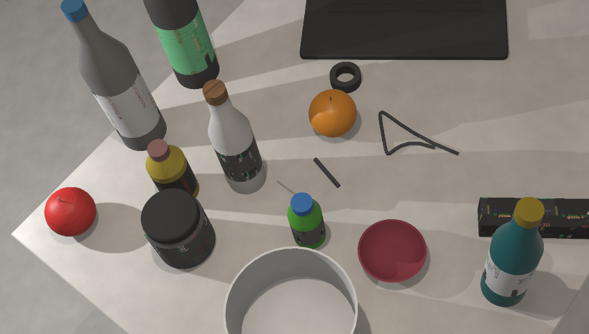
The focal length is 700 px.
i need the depth for the bottle at <306, 221>
95.1cm
Depth order question: does the jar at <178, 228> come after pixel <19, 197> going away from the camera? (yes/no)
No
Checking: how far is pixel <149, 61> from my camera right now?
222.4cm
Can you tell how far pixel <350, 101> is from the camera?
107.0cm
In terms of depth, which comes first from the camera: pixel <84, 94> or pixel <541, 186>?
Pixel <541, 186>
What is the distance between the camera and pixel <94, 88>?
100.3cm
